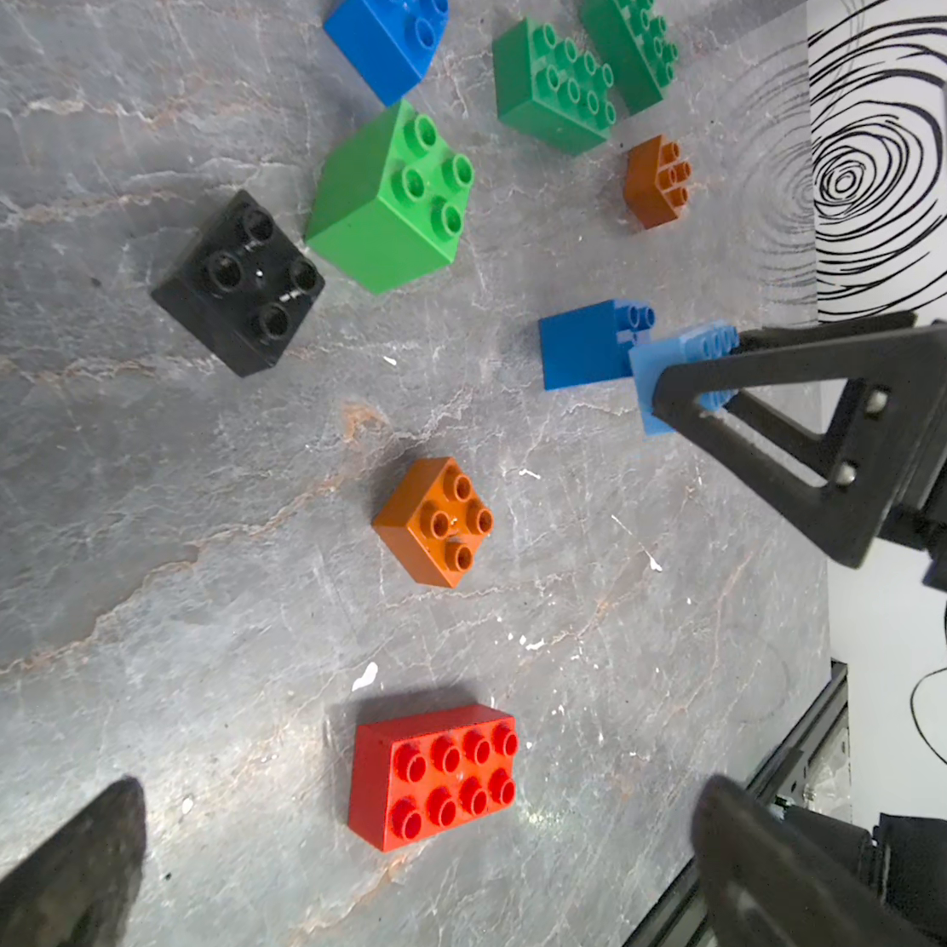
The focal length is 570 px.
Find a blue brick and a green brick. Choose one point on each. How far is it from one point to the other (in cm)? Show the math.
Blue brick: at (588, 340), depth ≈ 25.2 cm
Green brick: at (395, 187), depth ≈ 15.7 cm
Difference across the image ≈ 8.4 cm
Depth difference = 25.2 − 15.7 = 9.5 cm
Straight-line distance = √(difference across the image² + depth difference²) = √(8.4² + 9.5²) = 12.7 cm
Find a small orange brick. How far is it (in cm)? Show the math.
Location: (434, 521)
Edges: (394, 492), (478, 549)
Size in pixels = √((478 − 394)² + (549 − 492)²) = 102 px
True size ≈ 3.6 cm
Depth = focal length × true size / size in pixels = 570 × 3.6 / 102 = 20.1 cm
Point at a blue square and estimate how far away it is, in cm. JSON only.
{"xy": [685, 347], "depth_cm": 21.4}
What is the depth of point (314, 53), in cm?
18.7
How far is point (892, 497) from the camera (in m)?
0.163
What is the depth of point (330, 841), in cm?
18.6
